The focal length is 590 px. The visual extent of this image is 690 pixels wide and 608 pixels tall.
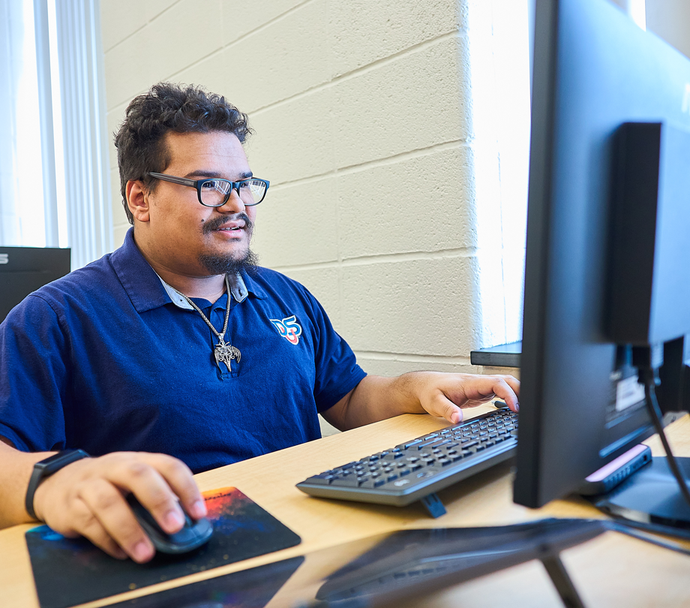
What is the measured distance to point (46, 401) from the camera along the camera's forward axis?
1.00m

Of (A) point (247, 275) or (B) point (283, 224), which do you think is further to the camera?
(B) point (283, 224)

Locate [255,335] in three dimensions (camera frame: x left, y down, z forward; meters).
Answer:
(0.19, 0.07, 1.25)

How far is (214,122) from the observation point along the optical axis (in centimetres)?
138

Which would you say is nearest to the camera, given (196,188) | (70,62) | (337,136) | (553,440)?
(553,440)

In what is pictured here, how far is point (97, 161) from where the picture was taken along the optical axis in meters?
2.87

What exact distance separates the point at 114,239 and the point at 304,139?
1.36m

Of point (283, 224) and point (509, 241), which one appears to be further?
point (283, 224)

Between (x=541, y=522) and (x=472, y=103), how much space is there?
113cm

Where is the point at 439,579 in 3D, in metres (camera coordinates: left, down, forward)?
(-0.06, 0.18, 0.38)

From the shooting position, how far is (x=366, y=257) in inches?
65.8

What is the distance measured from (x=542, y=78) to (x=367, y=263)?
127 cm

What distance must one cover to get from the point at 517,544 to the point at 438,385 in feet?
2.05

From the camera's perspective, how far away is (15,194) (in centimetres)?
312

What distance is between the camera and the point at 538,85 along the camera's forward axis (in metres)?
0.40

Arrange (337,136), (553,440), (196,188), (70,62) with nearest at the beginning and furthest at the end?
(553,440)
(196,188)
(337,136)
(70,62)

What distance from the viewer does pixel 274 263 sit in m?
1.99

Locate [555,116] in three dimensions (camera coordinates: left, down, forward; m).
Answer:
(-0.14, -0.13, 0.40)

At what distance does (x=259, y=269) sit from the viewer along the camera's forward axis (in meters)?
1.49

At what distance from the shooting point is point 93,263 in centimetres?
125

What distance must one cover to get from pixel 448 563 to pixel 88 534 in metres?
0.35

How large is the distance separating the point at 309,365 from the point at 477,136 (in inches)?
26.9

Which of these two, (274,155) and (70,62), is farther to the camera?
(70,62)
